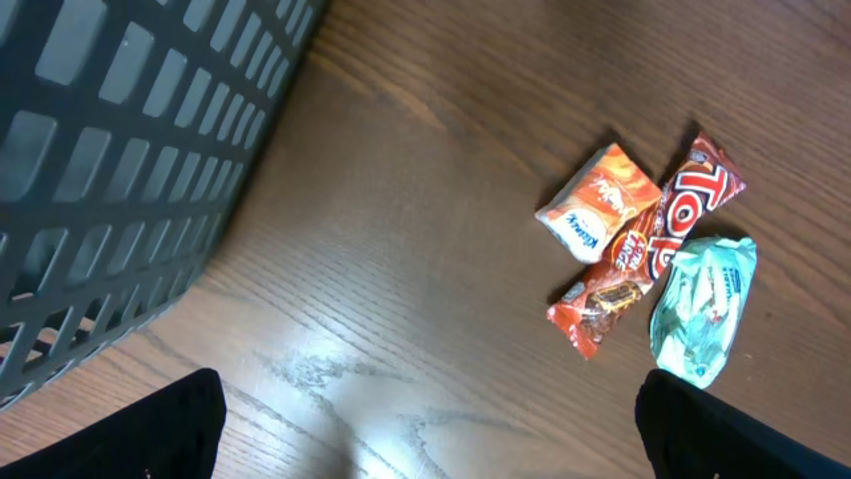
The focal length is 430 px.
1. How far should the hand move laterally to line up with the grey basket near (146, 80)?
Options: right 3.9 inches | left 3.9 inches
left 3.9 inches
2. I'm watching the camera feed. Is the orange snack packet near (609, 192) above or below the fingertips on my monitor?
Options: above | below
above
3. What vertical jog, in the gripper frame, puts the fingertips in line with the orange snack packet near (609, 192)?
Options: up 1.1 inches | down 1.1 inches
down 1.1 inches
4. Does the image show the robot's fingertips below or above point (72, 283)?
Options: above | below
below
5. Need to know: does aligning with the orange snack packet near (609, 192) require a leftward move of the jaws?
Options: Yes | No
No
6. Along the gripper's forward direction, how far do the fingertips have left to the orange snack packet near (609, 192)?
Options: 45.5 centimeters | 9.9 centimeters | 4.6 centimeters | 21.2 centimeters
21.2 centimeters
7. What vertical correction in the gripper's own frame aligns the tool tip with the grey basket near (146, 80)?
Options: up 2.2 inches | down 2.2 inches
up 2.2 inches
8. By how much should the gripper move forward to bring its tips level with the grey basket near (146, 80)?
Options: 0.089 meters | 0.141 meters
0.089 meters
